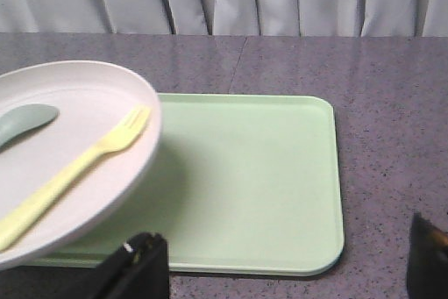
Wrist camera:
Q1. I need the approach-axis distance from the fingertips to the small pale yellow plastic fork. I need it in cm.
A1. 17.8 centimeters

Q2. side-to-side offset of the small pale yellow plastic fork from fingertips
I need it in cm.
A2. Left: 19.7 centimeters

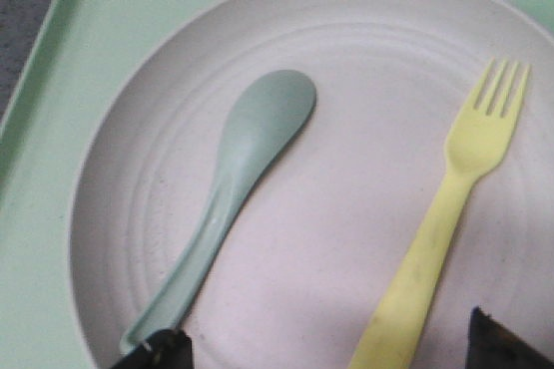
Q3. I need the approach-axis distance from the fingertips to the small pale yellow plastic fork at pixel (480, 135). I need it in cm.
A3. 12.1 centimeters

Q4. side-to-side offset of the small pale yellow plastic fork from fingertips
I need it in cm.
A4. Right: 6.9 centimeters

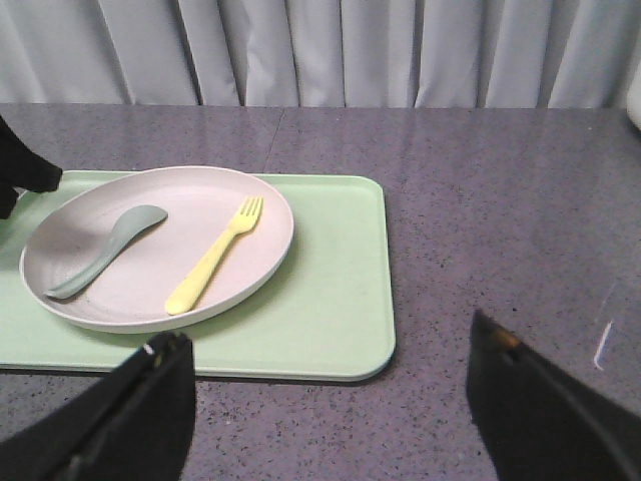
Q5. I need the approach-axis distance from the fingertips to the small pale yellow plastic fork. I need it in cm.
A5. 25.2 centimeters

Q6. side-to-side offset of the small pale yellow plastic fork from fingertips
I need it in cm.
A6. Left: 11.2 centimeters

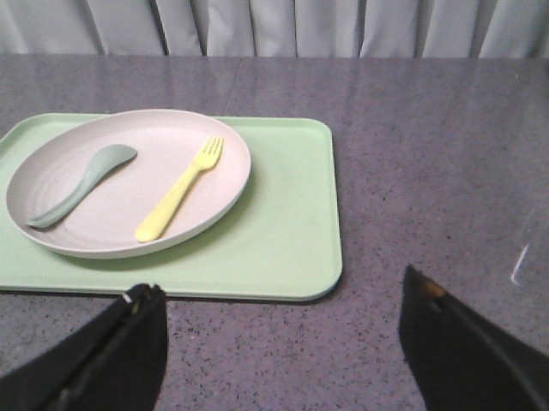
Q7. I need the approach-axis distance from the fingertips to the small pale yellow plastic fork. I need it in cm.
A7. 24.7 centimeters

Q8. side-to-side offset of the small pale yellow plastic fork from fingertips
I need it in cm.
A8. Left: 11.1 centimeters

